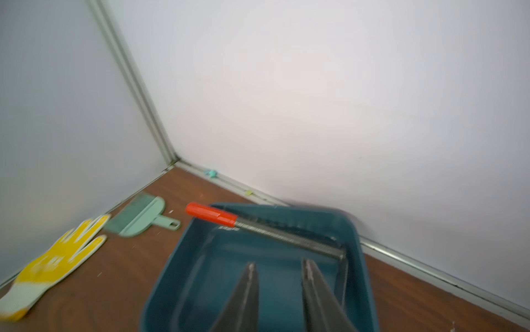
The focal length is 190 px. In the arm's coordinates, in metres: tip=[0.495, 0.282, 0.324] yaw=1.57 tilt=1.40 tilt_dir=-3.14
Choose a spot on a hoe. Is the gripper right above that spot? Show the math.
Hoe: at (287, 236)
Where the gripper would land: below the picture
Gap right in the picture ≈ 0.013 m
Gap up in the picture ≈ 0.185 m
Picture right, in the arm's axes = (cos(yaw), sin(yaw)) = (cos(1.57), sin(1.57)) = (0.001, 1.000)
Picture up, in the arm's axes = (-sin(yaw), cos(yaw)) = (-1.000, 0.001)
Move = gap right × picture right + gap up × picture up = 0.013 × (0.001, 1.000) + 0.185 × (-1.000, 0.001) = (-0.185, 0.013) m
New position = tip + move = (0.495, 0.282) + (-0.185, 0.013) = (0.310, 0.295) m
Distance to move = √((-0.185)² + 0.013²) = 0.185 m
Lined up (within 0.02 m)? 0.185 ≥ 0.02, so no
